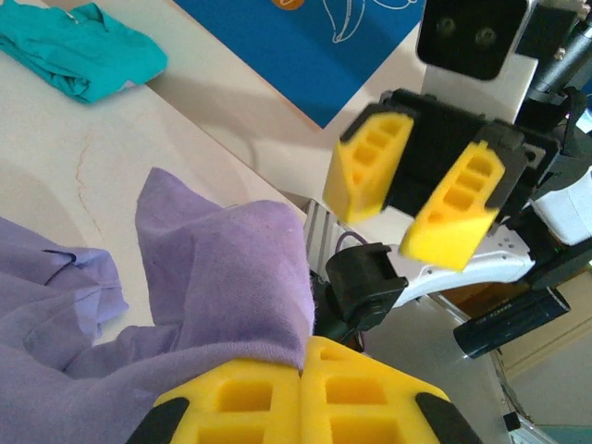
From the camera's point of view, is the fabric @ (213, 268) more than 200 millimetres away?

no

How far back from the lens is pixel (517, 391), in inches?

71.6 inches

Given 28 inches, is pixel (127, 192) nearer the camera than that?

yes

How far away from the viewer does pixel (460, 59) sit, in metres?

0.170 metres

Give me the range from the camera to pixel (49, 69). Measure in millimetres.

454 millimetres

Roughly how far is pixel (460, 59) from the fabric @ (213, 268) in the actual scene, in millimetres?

152 millimetres

